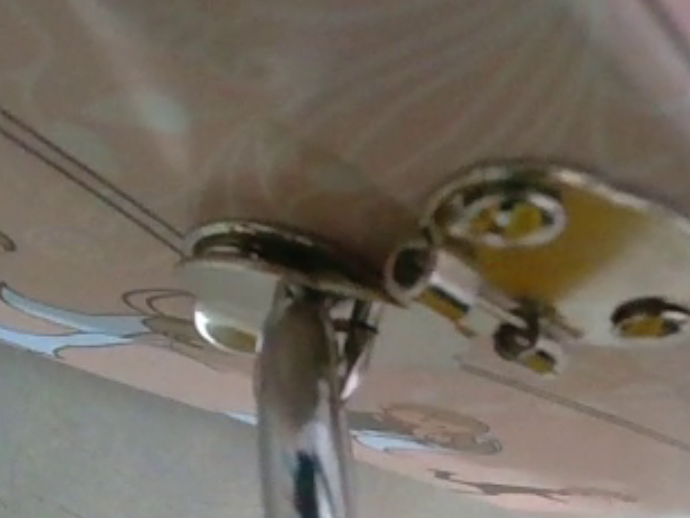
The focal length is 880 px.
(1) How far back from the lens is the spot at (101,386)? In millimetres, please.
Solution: That's 143 mm.
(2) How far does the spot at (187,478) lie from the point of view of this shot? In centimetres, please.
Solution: It's 15.4 cm away.
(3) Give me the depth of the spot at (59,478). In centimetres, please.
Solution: 13.8 cm.
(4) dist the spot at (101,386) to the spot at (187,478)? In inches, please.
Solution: Somewhere around 0.9 in.
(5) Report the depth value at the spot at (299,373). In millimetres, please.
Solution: The depth is 62 mm.
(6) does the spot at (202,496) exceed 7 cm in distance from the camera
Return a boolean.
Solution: true
